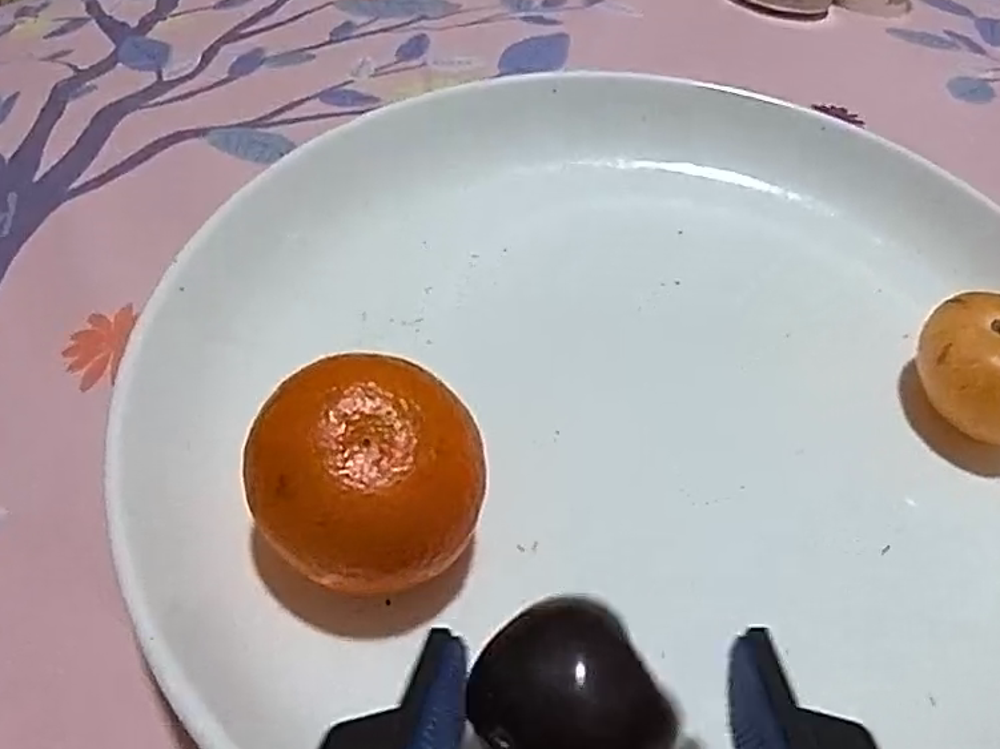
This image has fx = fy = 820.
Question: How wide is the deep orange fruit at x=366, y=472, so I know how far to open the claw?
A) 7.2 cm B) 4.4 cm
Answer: B

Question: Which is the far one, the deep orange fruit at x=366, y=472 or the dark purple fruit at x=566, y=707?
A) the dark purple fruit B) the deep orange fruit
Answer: B

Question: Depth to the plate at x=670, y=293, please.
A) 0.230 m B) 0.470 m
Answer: A

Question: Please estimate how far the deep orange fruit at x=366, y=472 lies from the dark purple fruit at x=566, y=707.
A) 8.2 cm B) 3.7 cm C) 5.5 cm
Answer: C

